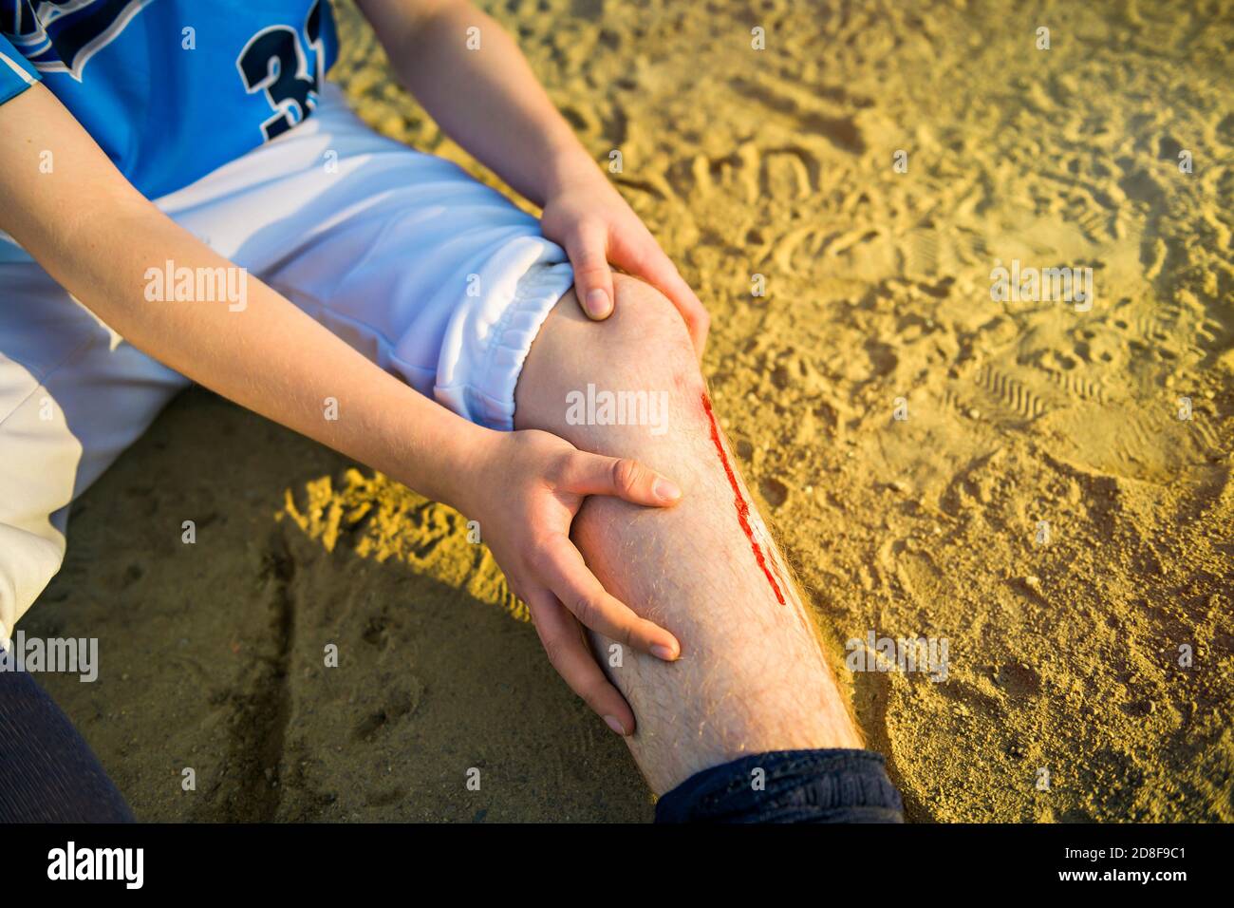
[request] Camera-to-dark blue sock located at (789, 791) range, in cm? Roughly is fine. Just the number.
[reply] 59
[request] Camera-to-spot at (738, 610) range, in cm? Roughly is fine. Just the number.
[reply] 65
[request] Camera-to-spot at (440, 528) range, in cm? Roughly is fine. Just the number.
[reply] 89
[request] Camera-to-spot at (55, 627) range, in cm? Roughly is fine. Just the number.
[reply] 86
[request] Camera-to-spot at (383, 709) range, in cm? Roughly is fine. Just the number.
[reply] 80
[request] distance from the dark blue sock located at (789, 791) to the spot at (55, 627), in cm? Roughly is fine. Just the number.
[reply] 51
